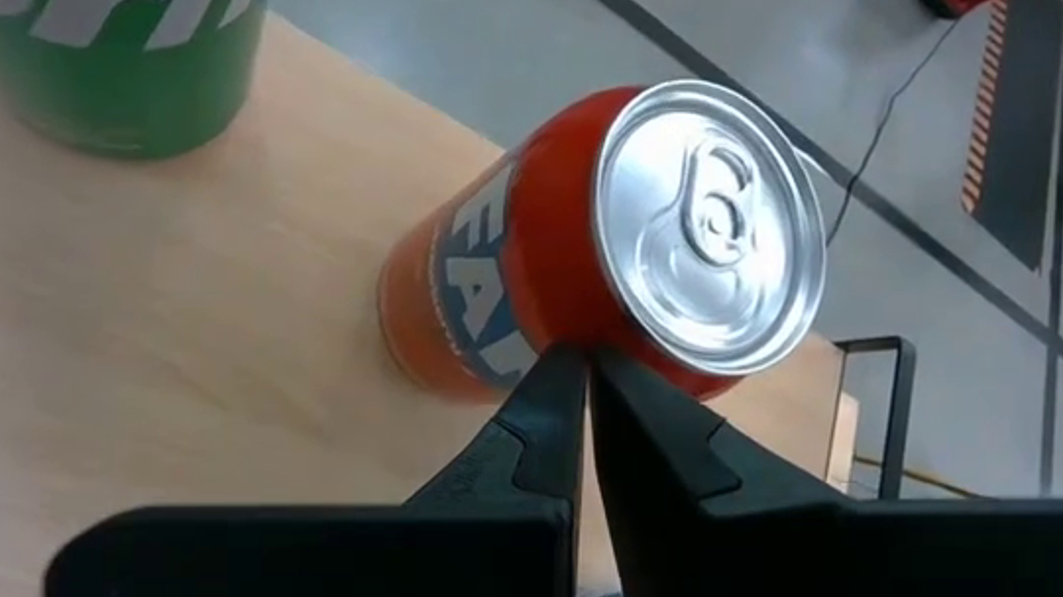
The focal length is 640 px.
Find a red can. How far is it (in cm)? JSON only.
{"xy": [631, 238], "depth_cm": 10.9}
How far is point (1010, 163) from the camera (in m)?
2.349
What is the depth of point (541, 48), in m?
1.488
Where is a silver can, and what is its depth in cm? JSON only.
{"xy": [710, 234], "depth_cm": 11.6}
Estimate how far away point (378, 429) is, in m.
0.200
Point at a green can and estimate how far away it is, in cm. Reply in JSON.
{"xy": [103, 8], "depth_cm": 10.8}
